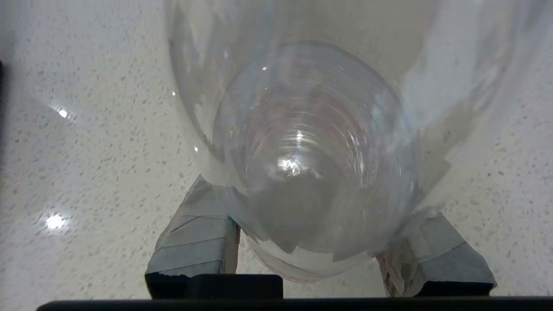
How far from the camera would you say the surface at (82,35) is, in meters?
Around 0.195 m
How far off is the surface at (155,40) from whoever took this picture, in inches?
Around 7.6 in
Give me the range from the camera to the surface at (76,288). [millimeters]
Around 146 mm
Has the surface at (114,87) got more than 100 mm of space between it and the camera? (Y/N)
Y
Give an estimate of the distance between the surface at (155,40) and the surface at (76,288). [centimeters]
Around 16.0 cm
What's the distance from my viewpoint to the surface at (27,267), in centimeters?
Around 14.7 cm
